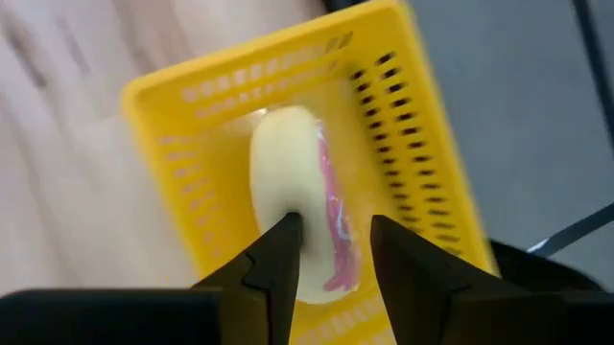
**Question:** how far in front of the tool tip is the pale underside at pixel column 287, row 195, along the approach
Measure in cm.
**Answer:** 0.7 cm

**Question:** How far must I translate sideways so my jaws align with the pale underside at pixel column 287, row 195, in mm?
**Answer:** 18 mm left

